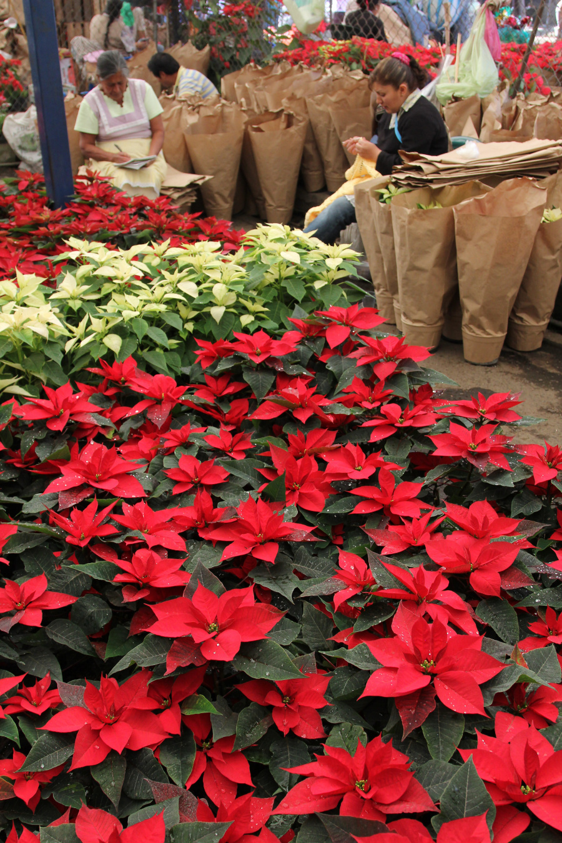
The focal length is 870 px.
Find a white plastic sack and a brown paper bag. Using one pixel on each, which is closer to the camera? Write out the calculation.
White plastic sack: pixel (471, 67), depth ≈ 381.0 cm
Brown paper bag: pixel (494, 260), depth ≈ 273.1 cm
Compare the depths: 273.1 < 381.0
Closer to the camera: brown paper bag
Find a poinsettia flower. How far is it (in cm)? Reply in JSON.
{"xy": [357, 783], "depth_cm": 143.2}
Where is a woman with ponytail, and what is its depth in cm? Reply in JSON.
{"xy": [388, 139], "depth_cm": 344.3}
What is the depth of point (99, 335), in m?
2.032
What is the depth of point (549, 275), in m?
2.850
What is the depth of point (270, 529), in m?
1.637
